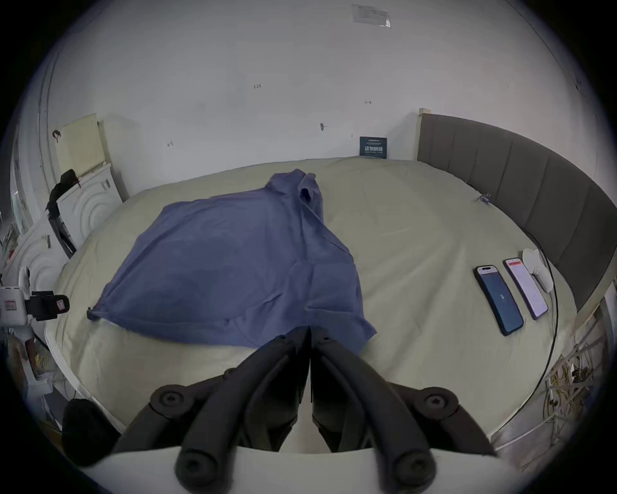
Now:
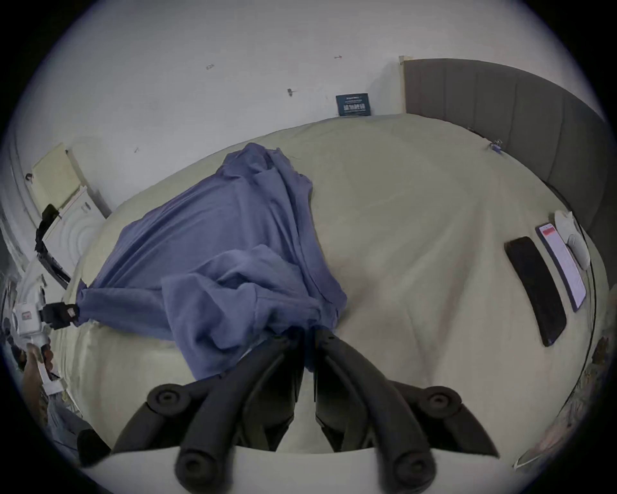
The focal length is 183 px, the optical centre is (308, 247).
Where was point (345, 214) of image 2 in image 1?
[369, 237]
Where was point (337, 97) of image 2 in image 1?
[361, 138]
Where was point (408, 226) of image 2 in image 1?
[409, 250]
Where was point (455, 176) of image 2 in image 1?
[445, 220]
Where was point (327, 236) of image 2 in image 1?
[358, 249]
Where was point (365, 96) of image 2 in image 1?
[385, 140]
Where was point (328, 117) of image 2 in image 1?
[351, 155]
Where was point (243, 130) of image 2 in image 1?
[275, 151]
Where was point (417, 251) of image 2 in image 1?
[413, 264]
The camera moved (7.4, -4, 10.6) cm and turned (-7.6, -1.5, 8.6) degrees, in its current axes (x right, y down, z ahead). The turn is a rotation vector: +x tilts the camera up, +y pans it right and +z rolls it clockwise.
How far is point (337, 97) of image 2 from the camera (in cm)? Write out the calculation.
Same point in image 1: (361, 138)
Lens distortion: too large to triangulate
Estimated depth ≈ 71.7 cm
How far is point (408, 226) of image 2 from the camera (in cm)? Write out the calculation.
Same point in image 1: (409, 250)
Lens distortion: too large to triangulate
Estimated depth ≈ 19.6 cm
